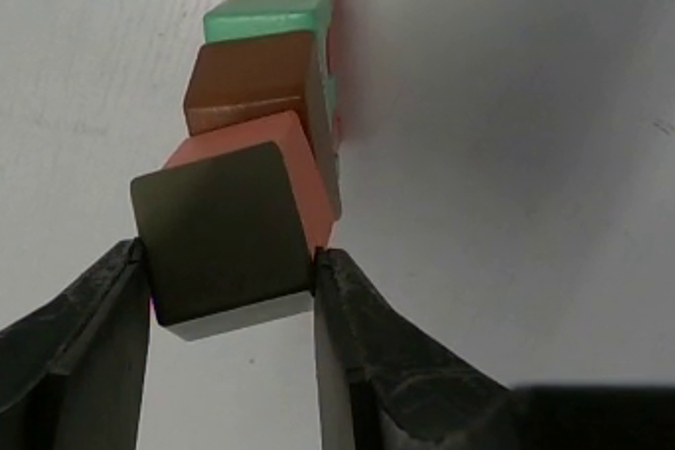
How far is the dark brown block seen at x=222, y=224 from where the fingertips are (cm)? Just the number.
=> 1.3
whats the distance to the mint-green slab seen at x=265, y=18 from the gripper fingers
(Unit: cm) Just the number.
=> 7.6
